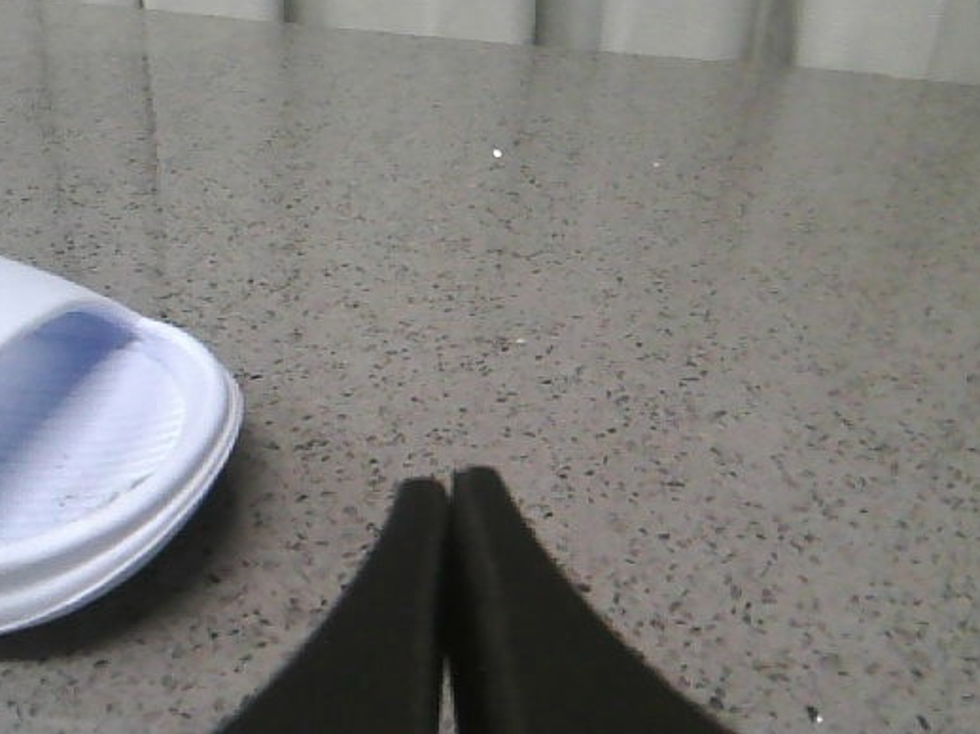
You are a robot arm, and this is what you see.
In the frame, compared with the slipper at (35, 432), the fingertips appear lower.
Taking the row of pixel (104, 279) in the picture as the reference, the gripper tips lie below it.
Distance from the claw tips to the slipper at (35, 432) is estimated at 126 millimeters.
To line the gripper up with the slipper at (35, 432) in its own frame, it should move 91 millimeters to the left and 30 millimeters down.
